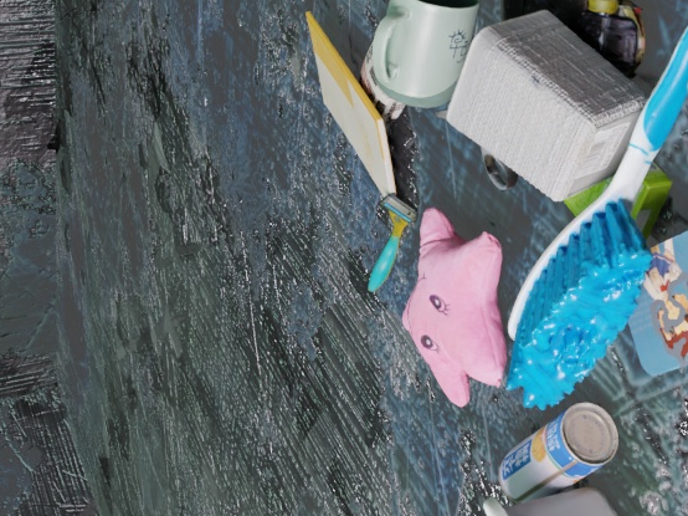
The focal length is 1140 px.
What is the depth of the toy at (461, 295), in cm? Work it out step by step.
Opposite edges: (445, 214), (456, 406)
Physical span across the view: about 18.2 cm
Span in the image = sqrt((456 - 445)^2 + (406 - 214)^2) = 192 px
Depth = focal length * physical span / span in the image = 1140 * 18.2 / 192 = 108.1 cm
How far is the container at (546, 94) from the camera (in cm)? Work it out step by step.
Opposite edges: (471, 44), (617, 165)
Physical span across the view: about 14.0 cm
Span in the image = sqrt((617 - 471)^2 + (165 - 44)^2) = 190 px
Depth = focal length * physical span / span in the image = 1140 * 14.0 / 190 = 84.0 cm
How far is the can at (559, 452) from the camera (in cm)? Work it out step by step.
Opposite edges: (505, 495), (611, 418)
Physical span across the view: about 11.3 cm
Span in the image = sqrt((611 - 505)^2 + (495 - 418)^2) = 131 px
Depth = focal length * physical span / span in the image = 1140 * 11.3 / 131 = 98.3 cm
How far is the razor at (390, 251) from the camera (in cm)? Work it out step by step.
Opposite edges: (391, 193), (375, 292)
Physical span across the view: about 11.1 cm
Span in the image = sqrt((391 - 375)^2 + (292 - 193)^2) = 100 px
Depth = focal length * physical span / span in the image = 1140 * 11.1 / 100 = 126.5 cm
